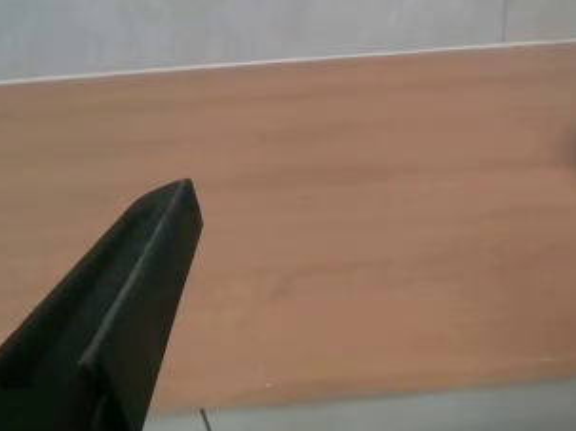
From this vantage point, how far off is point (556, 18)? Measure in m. 0.821
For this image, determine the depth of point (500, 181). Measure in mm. 547
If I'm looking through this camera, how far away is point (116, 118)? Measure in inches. 30.4
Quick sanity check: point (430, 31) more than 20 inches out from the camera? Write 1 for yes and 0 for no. 1
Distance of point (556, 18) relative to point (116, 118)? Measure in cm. 59.6
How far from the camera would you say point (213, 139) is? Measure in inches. 27.4
